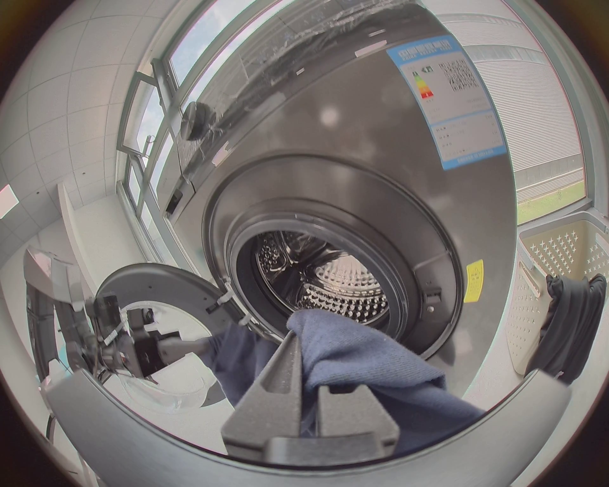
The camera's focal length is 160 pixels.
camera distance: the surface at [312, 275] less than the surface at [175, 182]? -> nope
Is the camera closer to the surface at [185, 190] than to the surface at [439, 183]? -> nope
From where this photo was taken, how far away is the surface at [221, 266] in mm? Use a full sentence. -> The distance from the camera to the surface at [221, 266] comes out to 330 mm.
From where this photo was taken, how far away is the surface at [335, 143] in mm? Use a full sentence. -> From where the picture was taken, the surface at [335, 143] is about 130 mm away.
